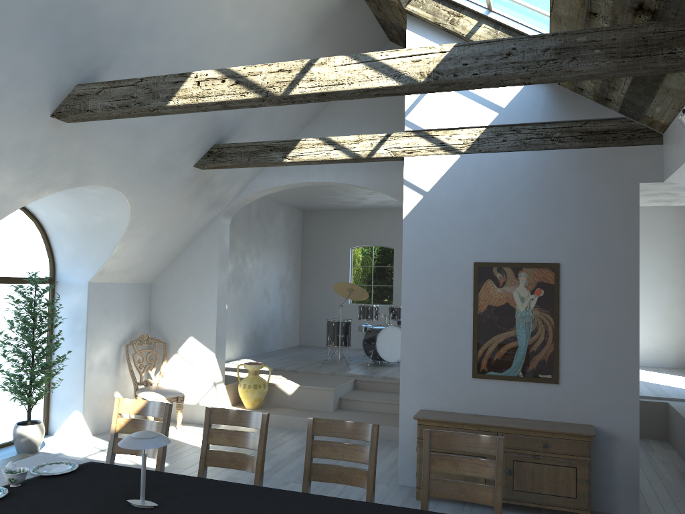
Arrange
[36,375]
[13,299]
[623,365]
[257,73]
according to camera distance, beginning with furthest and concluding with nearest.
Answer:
[36,375], [13,299], [623,365], [257,73]

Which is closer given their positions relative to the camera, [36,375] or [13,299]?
[13,299]

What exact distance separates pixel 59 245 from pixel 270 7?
3.82m

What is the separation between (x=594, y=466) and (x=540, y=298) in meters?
1.47

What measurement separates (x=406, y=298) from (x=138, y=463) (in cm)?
318

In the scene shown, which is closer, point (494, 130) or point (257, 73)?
point (257, 73)

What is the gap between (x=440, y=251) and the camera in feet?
18.1

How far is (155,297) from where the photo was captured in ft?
26.3

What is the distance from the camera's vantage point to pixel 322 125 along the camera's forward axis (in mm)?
7349

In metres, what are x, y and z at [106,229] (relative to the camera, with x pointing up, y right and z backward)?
(0.30, -2.65, -6.66)

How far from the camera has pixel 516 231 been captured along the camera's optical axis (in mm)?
5310

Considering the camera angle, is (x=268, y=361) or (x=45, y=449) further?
(x=268, y=361)

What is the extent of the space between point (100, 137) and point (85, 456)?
132 inches

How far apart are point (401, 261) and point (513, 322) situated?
22.9 feet

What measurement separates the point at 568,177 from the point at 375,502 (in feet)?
10.7

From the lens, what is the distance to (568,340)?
5.13 m

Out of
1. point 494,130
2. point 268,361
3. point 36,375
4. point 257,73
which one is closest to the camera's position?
point 257,73

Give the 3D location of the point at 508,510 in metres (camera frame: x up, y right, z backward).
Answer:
(-2.12, 1.39, -4.95)

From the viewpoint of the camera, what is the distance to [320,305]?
12.8m

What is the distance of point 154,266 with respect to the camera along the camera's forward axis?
25.3 feet

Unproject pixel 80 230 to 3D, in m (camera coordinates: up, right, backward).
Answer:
(0.30, -2.99, -6.78)

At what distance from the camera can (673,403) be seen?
289 inches

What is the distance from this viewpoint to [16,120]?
4.41 meters
